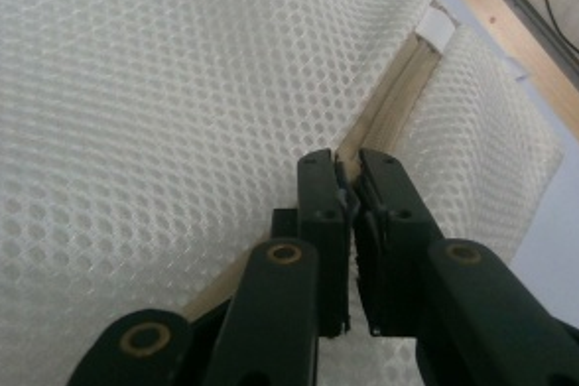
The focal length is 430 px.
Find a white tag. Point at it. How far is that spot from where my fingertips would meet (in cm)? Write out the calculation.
Where the fingertips would meet: pixel (342, 186), depth ≈ 11.2 cm
White tag: pixel (436, 22), depth ≈ 15.5 cm
Forward = object depth - fingertip depth = 15.5 - 11.2 = 4.3 cm
Right of the fingertips ≈ 3.7 cm
Down from the fingertips ≈ -5.7 cm
Total distance = √(forward² + right² + down²) = √(4.3² + 3.7² + (-5.7)²) = 8.0 cm
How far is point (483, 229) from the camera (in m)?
0.127
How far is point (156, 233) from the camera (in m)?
0.102
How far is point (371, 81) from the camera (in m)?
0.124
